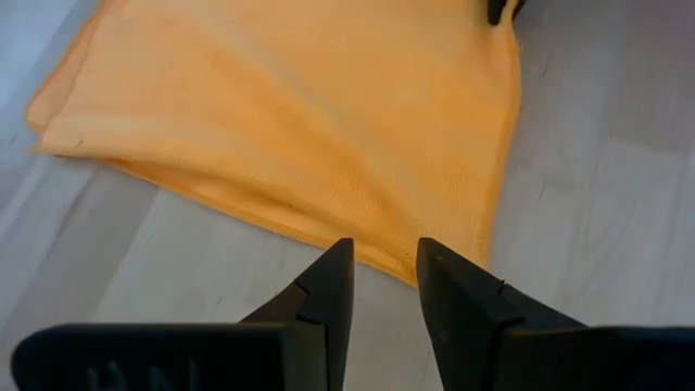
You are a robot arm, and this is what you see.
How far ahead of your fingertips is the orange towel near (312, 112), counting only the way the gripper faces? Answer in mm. 116
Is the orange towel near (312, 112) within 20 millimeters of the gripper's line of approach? no
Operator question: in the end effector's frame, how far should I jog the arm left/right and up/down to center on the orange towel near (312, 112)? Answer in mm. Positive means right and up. [-33, 33]
